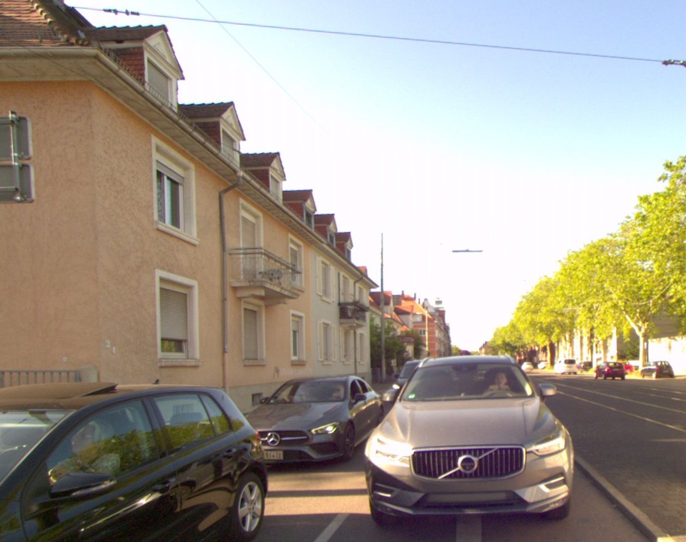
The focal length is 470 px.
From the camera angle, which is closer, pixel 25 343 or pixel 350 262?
pixel 25 343

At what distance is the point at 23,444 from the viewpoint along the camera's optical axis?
10.0 feet

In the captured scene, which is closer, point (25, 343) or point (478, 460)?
point (478, 460)

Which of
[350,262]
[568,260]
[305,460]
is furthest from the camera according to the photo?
[568,260]

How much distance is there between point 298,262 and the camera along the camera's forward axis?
2246 centimetres

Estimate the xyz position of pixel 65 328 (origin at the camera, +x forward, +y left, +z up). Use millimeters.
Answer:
(10873, 5179, -1245)

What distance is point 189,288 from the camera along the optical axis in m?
13.9

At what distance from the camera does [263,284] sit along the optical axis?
15.8 m

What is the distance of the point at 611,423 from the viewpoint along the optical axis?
969cm

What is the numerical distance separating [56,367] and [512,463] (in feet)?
32.8

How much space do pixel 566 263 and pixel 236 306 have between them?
5142 cm

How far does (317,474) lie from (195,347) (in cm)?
737

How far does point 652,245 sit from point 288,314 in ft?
65.9

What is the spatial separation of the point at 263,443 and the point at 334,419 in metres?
1.15

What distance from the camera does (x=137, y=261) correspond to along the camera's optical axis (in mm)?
12218

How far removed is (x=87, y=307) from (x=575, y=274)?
150 ft

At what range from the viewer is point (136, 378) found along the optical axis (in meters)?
11.6

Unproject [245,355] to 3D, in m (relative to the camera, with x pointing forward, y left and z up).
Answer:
(16.82, 3.07, -2.84)

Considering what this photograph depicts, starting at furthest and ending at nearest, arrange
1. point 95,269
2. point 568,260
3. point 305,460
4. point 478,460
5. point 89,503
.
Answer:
1. point 568,260
2. point 95,269
3. point 305,460
4. point 478,460
5. point 89,503

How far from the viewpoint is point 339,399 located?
9.23 metres

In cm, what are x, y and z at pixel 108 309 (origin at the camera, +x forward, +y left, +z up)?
(1118, 454, -91)

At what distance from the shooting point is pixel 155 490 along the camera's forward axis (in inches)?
129

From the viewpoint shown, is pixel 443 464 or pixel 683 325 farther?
pixel 683 325
